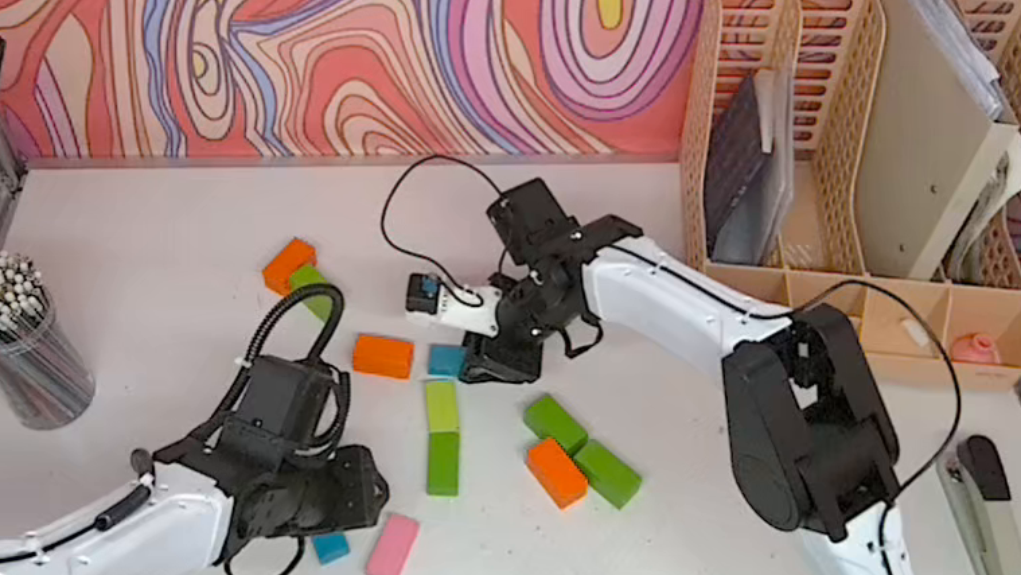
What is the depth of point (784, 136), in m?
0.979
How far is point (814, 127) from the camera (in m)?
1.185
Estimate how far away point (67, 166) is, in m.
1.250
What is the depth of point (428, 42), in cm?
114.5
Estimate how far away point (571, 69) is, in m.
1.177
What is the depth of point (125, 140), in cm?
124.6
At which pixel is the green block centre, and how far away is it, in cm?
(441, 453), 97.3 cm
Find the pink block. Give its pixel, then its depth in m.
(394, 537), 0.921 m
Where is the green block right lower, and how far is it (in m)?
(614, 480), 0.954 m
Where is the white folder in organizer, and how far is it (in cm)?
(940, 151), 88.3 cm
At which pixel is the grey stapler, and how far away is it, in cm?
(975, 477), 91.3 cm
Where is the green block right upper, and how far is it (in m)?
(546, 416), 0.988 m
